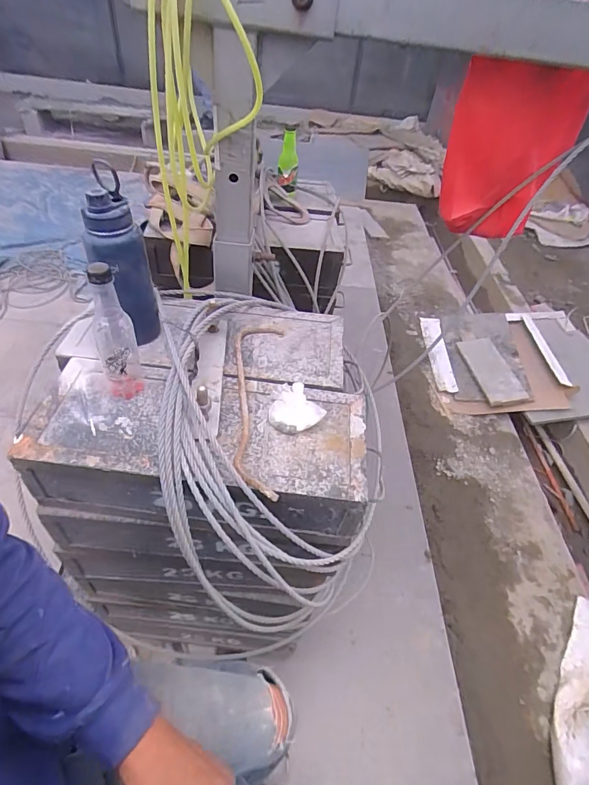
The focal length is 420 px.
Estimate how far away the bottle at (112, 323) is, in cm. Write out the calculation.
Edges: (98, 262), (128, 399)
Actual size: about 20.3 cm
Size in pixels = sqrt((128 - 98)^2 + (399 - 262)^2) = 140 px
Distance = focal length * actual size / size in pixels = 420 * 20.3 / 140 = 60.9 cm
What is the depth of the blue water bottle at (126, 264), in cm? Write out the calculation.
Edges: (98, 161), (138, 345)
Actual size: about 30.6 cm
Size in pixels = sqrt((138 - 98)^2 + (345 - 161)^2) = 188 px
Distance = focal length * actual size / size in pixels = 420 * 30.6 / 188 = 68.4 cm
